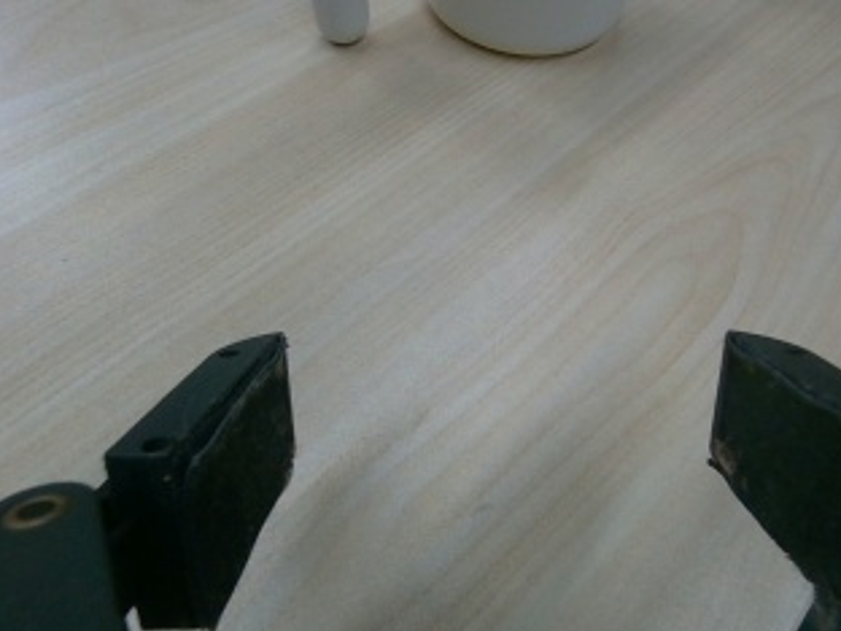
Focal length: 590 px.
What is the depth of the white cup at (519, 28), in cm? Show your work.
Actual span ≈ 5.2 cm
Edges: (451, 28), (610, 28)
Span in the image = 610 − 451 = 159 px
Distance = focal length × actual span ÷ span in the image = 590 × 5.2 ÷ 159 = 19.3 cm
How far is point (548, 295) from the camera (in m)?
0.15
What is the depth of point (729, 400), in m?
0.09
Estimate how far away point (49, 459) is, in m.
0.12
